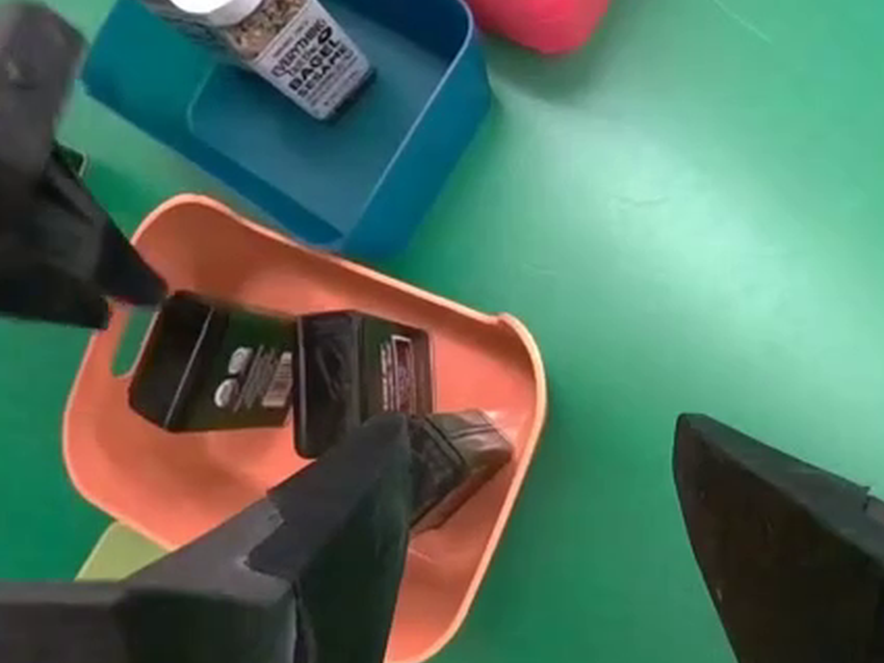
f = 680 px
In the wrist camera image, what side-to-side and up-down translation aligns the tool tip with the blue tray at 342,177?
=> 8.7 cm to the left / 0.1 cm up
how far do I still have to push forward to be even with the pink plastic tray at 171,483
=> 18.7 cm
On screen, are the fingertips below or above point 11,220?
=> below
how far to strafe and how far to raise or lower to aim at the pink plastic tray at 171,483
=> 16.4 cm to the left / 13.5 cm down
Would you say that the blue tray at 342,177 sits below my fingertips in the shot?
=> no
